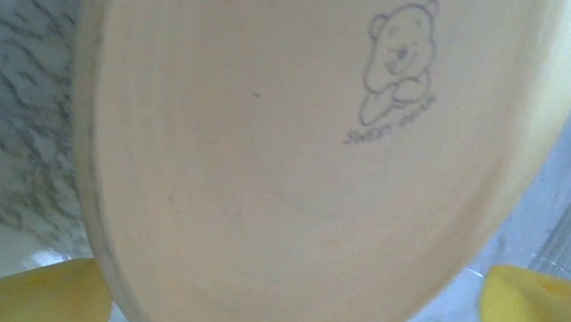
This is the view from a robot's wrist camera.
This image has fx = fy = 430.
- sideways offset of the yellow plate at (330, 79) from fingertips: 0.9 cm right.
